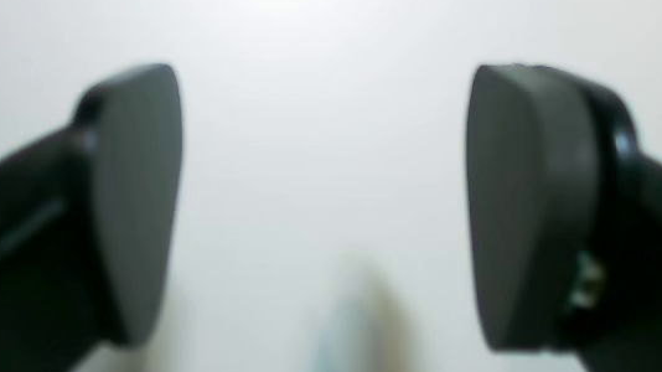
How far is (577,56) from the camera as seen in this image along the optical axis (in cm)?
19.5

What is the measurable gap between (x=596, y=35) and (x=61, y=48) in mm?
153

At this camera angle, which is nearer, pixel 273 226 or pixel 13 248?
pixel 13 248

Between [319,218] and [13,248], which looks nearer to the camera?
[13,248]

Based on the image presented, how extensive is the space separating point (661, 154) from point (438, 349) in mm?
86

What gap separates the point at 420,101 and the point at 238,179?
0.183 feet

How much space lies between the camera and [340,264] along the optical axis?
186 millimetres

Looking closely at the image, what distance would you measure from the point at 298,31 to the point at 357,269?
6.9 cm

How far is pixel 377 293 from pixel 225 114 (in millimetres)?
65

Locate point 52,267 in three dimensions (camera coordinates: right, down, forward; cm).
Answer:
(-3.3, 0.9, 8.0)

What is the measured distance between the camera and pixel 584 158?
7.7 centimetres

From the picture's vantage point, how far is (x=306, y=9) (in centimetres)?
19.0

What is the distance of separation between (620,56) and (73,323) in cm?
17.1

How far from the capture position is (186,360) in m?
0.18

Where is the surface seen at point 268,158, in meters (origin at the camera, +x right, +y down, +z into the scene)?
(-0.017, -0.008, 0.186)

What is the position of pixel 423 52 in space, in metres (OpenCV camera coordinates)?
(0.027, -0.038, 0.192)

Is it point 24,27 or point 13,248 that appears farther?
point 24,27

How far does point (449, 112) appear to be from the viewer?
0.627 feet

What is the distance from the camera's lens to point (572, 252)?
0.262ft

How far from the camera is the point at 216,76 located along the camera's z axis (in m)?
0.19

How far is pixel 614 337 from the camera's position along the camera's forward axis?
0.09 m
